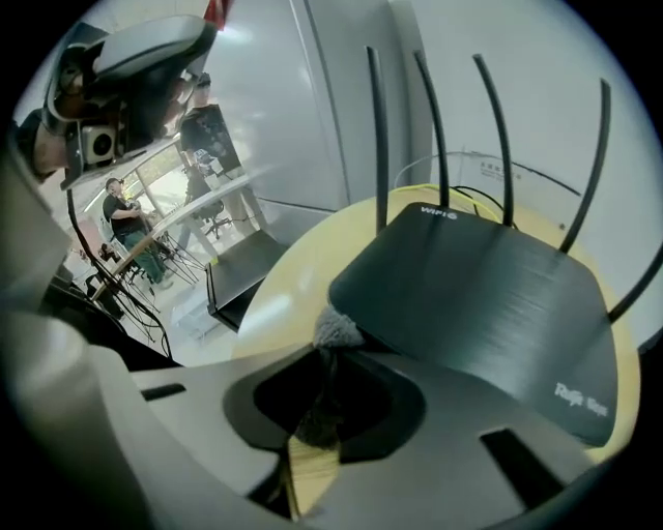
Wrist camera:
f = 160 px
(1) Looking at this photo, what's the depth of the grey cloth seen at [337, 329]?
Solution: 10.0 centimeters
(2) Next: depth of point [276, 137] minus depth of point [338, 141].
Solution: 4.9 centimeters
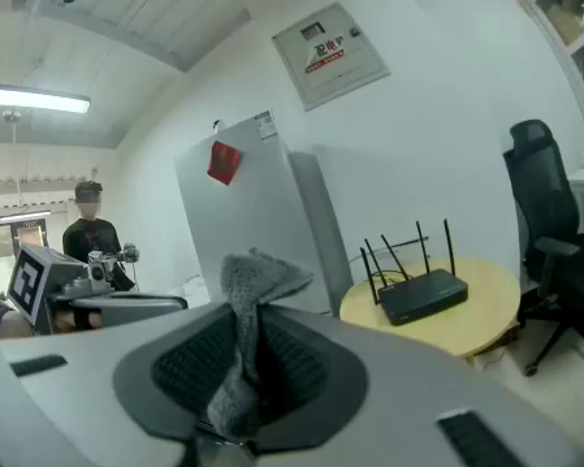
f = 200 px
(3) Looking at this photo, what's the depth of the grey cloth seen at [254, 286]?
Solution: 10.4 centimeters
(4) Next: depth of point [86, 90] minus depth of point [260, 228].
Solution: 18.5 centimeters
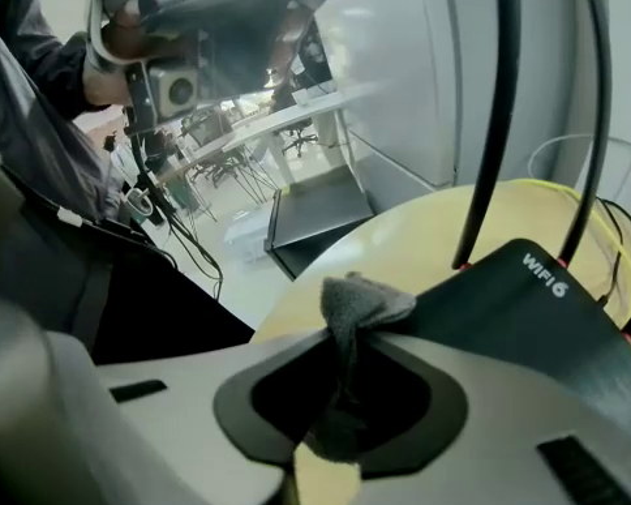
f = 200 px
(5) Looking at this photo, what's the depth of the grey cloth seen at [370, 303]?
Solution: 10.4 centimeters
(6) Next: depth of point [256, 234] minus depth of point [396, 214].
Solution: 100.8 centimeters
